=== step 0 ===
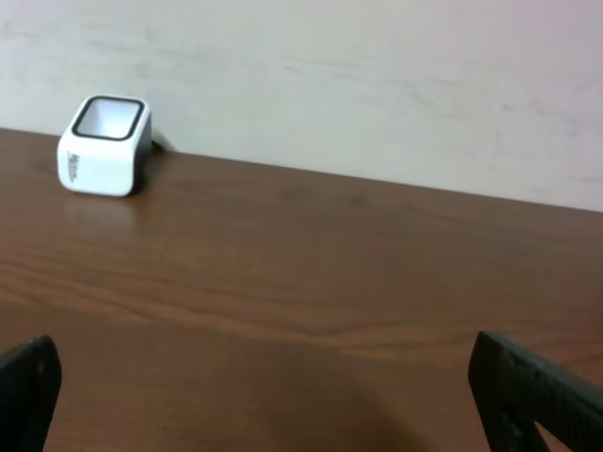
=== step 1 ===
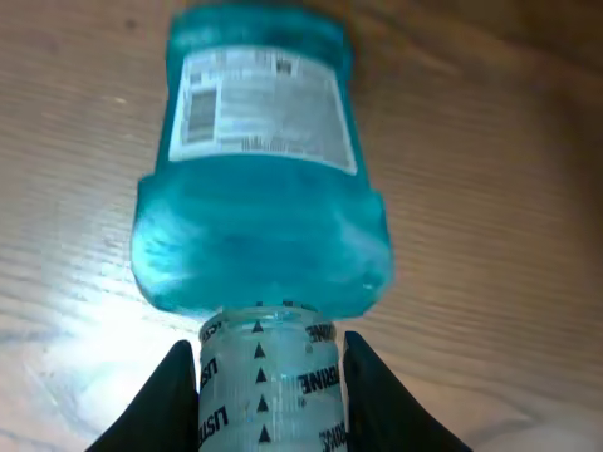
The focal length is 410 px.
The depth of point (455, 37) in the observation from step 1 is 21 cm.
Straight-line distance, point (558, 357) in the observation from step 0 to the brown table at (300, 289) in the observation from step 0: 22 cm.
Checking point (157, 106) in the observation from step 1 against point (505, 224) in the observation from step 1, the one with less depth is point (157, 106) in the observation from step 1.
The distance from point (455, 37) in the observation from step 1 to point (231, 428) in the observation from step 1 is 21 cm.
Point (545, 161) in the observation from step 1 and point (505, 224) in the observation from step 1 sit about 4 cm from each other.
